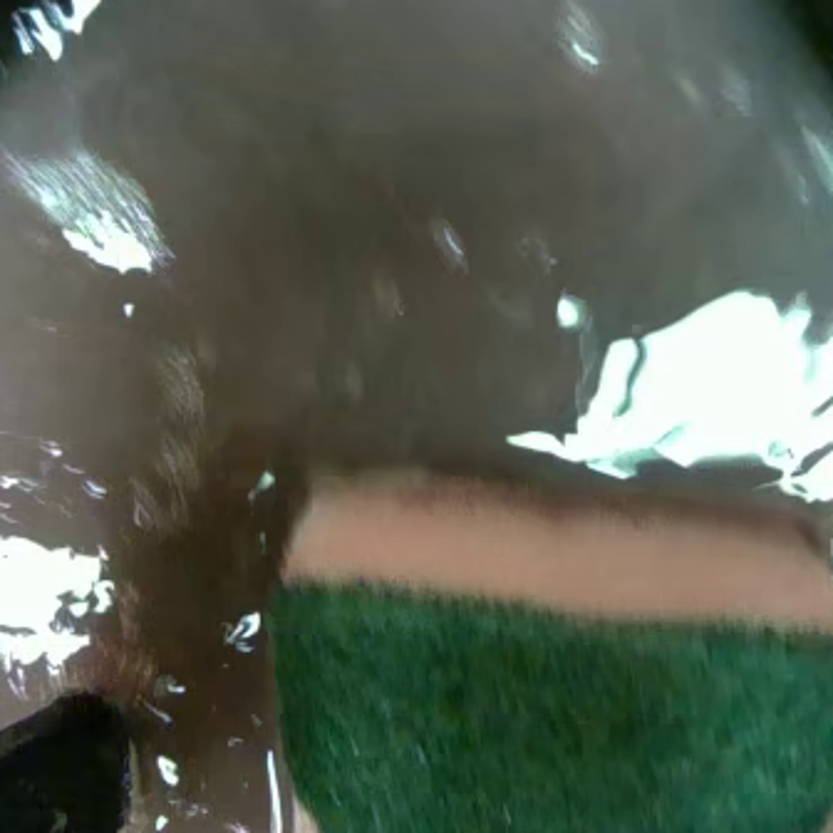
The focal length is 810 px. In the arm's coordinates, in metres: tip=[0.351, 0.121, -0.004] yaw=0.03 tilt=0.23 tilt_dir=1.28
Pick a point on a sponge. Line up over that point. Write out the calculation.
Sponge: at (573, 720)
Going straight down, the gripper lands at: (508, 733)
Offset right in the picture ≈ 0.007 m
Offset up in the picture ≈ 0.006 m
Picture right, in the arm's axes = (cos(yaw), sin(yaw)) = (cos(0.03), sin(0.03)) = (1.000, 0.030)
Picture up, in the arm's axes = (-sin(yaw), cos(yaw)) = (-0.030, 1.000)
Move = offset right × picture right + offset up × picture up = 0.007 × (1.000, 0.030) + 0.006 × (-0.030, 1.000) = (0.007, 0.006) m
Target = tip + move = (0.351, 0.121) + (0.007, 0.006) = (0.358, 0.127) m
Length of the move = √(0.007² + 0.006²) = 0.009 m
Lined up already (within 0.02 m)? 0.009 < 0.02, so yes
